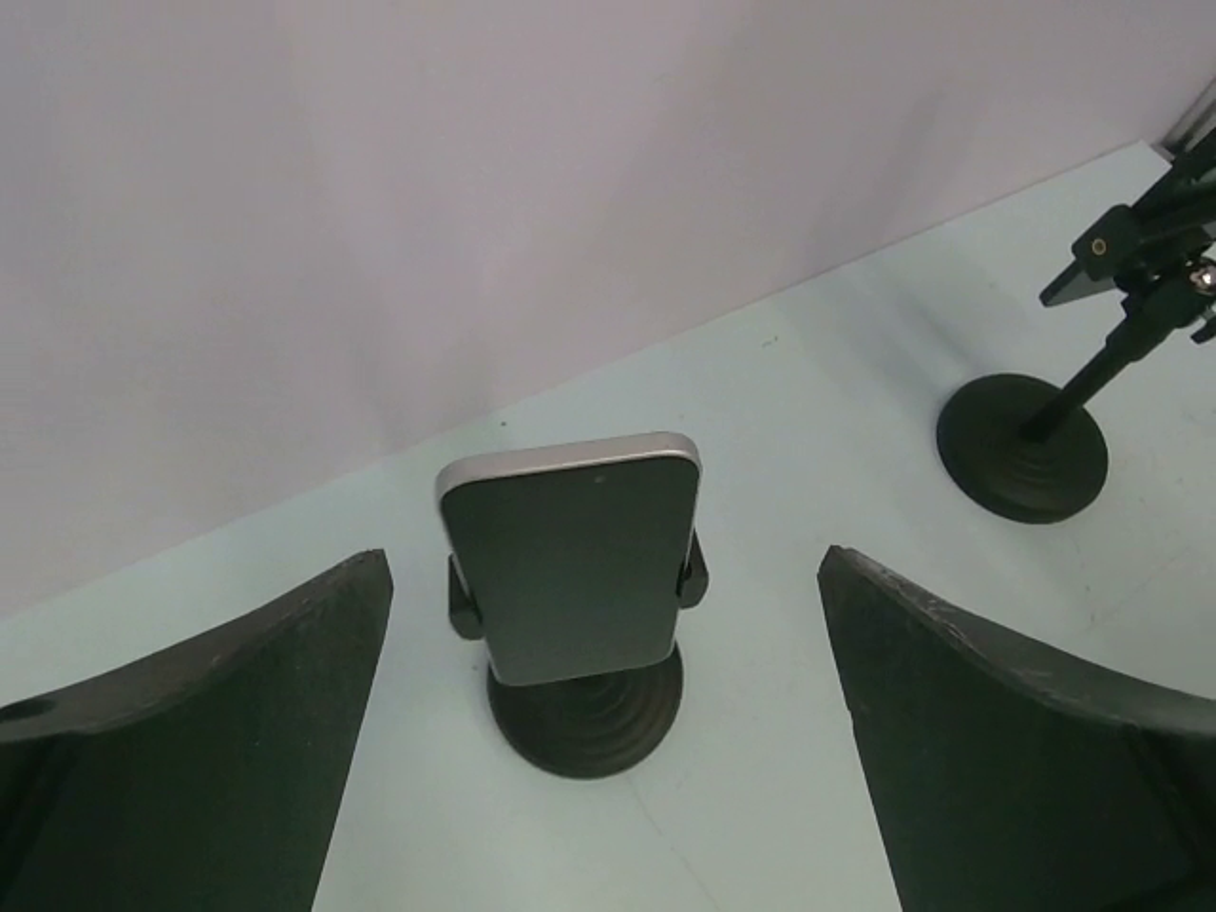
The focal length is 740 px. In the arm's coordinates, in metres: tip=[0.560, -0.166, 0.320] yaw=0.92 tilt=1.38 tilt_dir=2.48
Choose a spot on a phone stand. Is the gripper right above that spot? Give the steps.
Phone stand: pixel (593, 726)
Going straight down, the gripper lands at: (603, 750)
Offset right in the picture ≈ -0.005 m
Offset up in the picture ≈ 0.012 m
Picture right, in the arm's axes = (cos(yaw), sin(yaw)) = (cos(0.92), sin(0.92)) = (0.606, 0.796)
Picture up, in the arm's axes = (-sin(yaw), cos(yaw)) = (-0.796, 0.606)
Move = offset right × picture right + offset up × picture up = -0.005 × (0.606, 0.796) + 0.012 × (-0.796, 0.606) = (-0.013, 0.003) m
Target = tip + move = (0.560, -0.166) + (-0.013, 0.003) = (0.547, -0.163) m
Length of the move = √((-0.013)² + 0.003²) = 0.013 m
Lined up (within 0.02 m)? 0.013 < 0.02, so yes
